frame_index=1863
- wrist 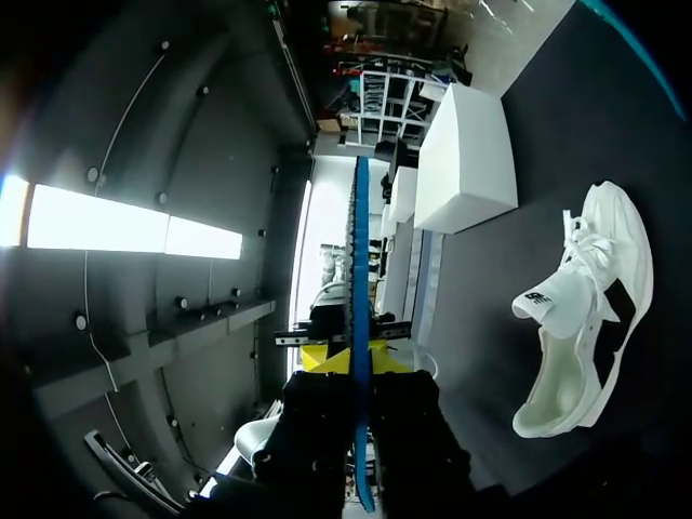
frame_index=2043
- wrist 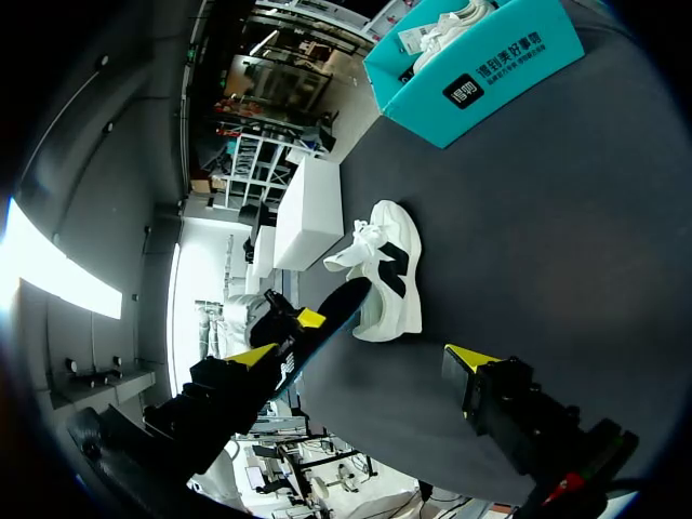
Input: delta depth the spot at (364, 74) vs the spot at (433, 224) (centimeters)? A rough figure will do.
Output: Around 216 centimeters, I think.
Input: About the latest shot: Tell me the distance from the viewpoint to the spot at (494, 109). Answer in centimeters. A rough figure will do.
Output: Around 28 centimeters.
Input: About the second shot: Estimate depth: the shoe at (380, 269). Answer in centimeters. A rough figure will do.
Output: Roughly 39 centimeters.
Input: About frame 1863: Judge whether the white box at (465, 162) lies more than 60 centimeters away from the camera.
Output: no
